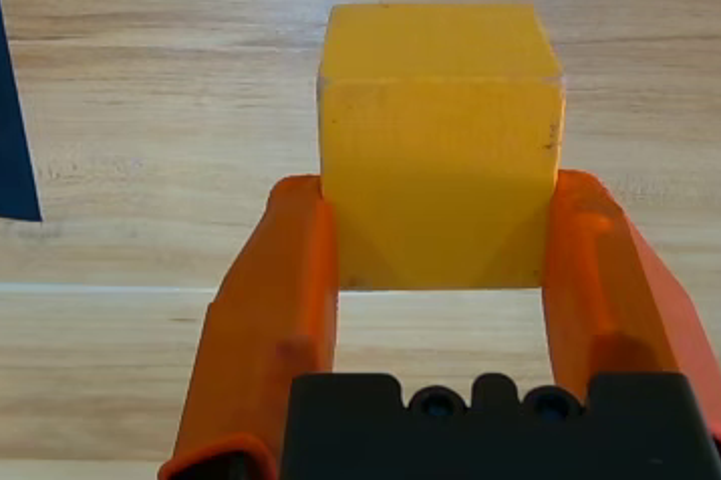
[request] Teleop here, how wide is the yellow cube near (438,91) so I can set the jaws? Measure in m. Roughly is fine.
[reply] 0.04 m.
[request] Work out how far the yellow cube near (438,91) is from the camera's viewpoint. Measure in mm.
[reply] 126 mm.
